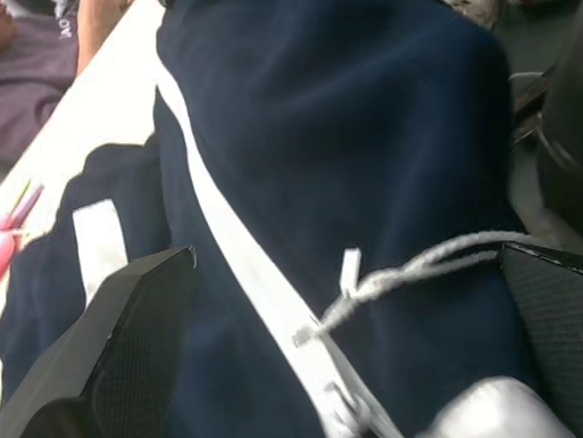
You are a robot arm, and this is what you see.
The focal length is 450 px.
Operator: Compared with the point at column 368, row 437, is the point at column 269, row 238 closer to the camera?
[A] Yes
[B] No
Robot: [B] No
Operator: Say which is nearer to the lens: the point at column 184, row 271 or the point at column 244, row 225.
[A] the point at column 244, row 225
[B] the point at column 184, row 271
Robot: [B] the point at column 184, row 271
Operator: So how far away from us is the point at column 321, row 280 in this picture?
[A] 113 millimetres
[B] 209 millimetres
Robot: [A] 113 millimetres
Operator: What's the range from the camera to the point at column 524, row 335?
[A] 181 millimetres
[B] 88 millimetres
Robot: [B] 88 millimetres
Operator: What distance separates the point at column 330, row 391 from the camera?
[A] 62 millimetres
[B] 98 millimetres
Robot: [B] 98 millimetres
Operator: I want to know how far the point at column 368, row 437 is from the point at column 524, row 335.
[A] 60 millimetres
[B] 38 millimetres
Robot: [B] 38 millimetres
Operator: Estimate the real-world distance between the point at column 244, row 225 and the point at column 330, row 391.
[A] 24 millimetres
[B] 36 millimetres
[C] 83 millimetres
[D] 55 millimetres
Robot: [D] 55 millimetres
